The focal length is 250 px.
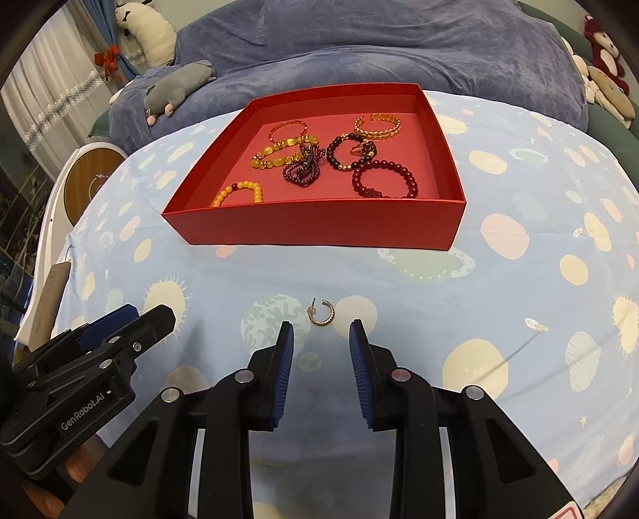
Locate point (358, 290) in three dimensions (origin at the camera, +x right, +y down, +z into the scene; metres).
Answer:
(0.025, 0.015, 0.166)

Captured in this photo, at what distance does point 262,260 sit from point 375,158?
0.16 metres

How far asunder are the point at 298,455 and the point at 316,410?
0.03 metres

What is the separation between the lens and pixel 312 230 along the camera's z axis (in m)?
0.17

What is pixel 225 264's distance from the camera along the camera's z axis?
20.2 centimetres

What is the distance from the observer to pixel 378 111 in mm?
288

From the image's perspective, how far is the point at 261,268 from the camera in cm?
19.2

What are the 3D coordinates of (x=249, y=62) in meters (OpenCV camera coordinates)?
(-0.383, -1.109, 0.939)

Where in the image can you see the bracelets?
(383, 178)

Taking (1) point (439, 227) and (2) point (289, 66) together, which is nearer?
(1) point (439, 227)

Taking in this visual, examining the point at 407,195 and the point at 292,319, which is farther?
the point at 407,195

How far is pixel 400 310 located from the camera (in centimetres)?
15.3

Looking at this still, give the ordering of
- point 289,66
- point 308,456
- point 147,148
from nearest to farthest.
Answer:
point 308,456 < point 147,148 < point 289,66

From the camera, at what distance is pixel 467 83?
533 mm

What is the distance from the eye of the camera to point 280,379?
0.08 meters

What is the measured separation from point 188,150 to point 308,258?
35.7cm

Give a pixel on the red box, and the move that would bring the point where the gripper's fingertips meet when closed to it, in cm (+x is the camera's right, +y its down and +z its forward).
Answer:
[320,228], offset (-0.2, -6.5, 4.2)

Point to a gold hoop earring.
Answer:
(322, 313)

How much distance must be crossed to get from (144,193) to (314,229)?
1.130 feet

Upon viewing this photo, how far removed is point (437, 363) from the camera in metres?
0.13
